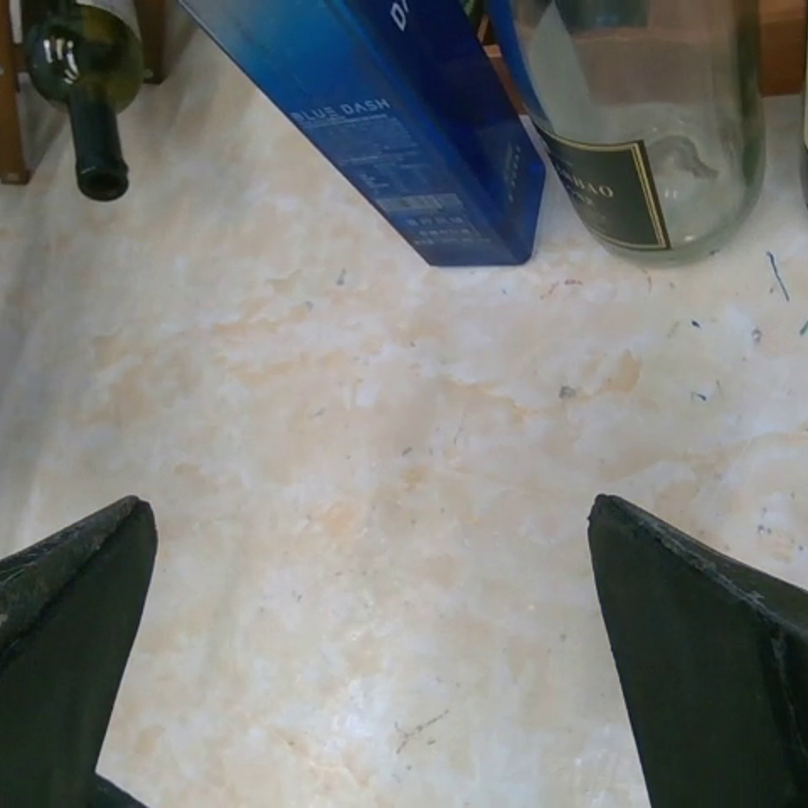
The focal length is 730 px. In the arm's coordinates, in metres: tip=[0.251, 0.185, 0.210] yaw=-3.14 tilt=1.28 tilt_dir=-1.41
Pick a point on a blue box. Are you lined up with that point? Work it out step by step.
Blue box: at (372, 68)
Spot straight below the gripper: (592, 604)
Error right in the picture: about -0.021 m
Error up in the picture: about 0.160 m
Picture right, in the arm's axes = (cos(yaw), sin(yaw)) = (cos(-3.14), sin(-3.14)) = (-1.000, -0.002)
Picture up, in the arm's axes = (-sin(yaw), cos(yaw)) = (0.002, -1.000)
Move = error right * picture right + error up * picture up = -0.021 * (-1.000, -0.002) + 0.160 * (0.002, -1.000) = (0.021, -0.160) m
Target = tip + move = (0.251, 0.185) + (0.021, -0.160) = (0.272, 0.025) m
Length of the move = sqrt(0.021^2 + (-0.160)^2) = 0.161 m
Lined up (within 0.02 m)? 0.161 >= 0.02, so no
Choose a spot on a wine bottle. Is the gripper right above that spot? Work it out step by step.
Wine bottle: at (79, 37)
Spot straight below the gripper: (592, 604)
Error right in the picture: about -0.257 m
Error up in the picture: about 0.344 m
Picture right, in the arm's axes = (cos(yaw), sin(yaw)) = (cos(-3.14), sin(-3.14)) = (-1.000, -0.002)
Picture up, in the arm's axes = (-sin(yaw), cos(yaw)) = (0.002, -1.000)
Move = error right * picture right + error up * picture up = -0.257 * (-1.000, -0.002) + 0.344 * (0.002, -1.000) = (0.258, -0.343) m
Target = tip + move = (0.251, 0.185) + (0.258, -0.343) = (0.509, -0.158) m
Length of the move = sqrt(0.258^2 + (-0.343)^2) = 0.429 m
Lined up (within 0.02 m)? 0.429 >= 0.02, so no
